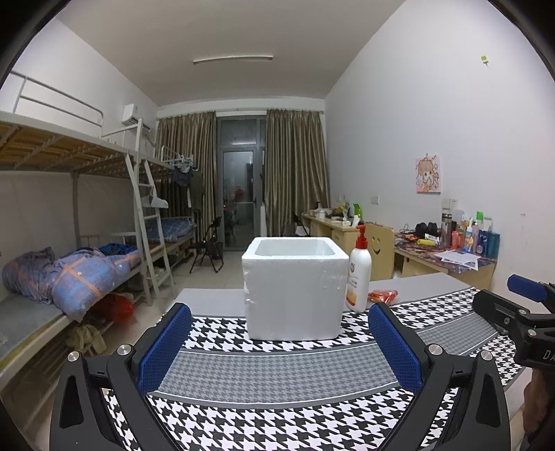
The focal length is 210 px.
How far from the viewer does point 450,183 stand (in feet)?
3.704

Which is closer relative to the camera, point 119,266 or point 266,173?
point 119,266

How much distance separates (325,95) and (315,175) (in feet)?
5.563

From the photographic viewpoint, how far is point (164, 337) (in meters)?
0.076

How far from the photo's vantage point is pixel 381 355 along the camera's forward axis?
297mm

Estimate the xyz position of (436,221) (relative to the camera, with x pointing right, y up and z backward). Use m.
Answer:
(1.226, 0.158, -1.334)

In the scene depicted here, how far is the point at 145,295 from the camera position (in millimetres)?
1810

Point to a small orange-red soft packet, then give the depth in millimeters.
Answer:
(383, 295), 477 millimeters

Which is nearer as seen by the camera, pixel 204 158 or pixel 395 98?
pixel 395 98

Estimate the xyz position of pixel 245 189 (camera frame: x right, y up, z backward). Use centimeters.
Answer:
(-63.3, 98.5, -395.2)

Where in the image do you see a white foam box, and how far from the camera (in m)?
(294,286), 0.336 m

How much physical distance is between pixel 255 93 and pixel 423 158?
3351 millimetres

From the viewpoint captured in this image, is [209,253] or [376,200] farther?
[209,253]

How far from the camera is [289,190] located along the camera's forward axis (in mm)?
3831

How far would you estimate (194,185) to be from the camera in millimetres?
3268

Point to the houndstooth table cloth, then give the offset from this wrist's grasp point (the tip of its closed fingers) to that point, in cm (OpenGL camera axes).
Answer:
[278, 367], offset (-0.1, -16.1, -16.2)

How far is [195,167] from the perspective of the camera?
3560 millimetres

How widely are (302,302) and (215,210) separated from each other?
3772mm

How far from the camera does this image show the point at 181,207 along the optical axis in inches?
143.39

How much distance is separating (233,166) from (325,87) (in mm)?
2336
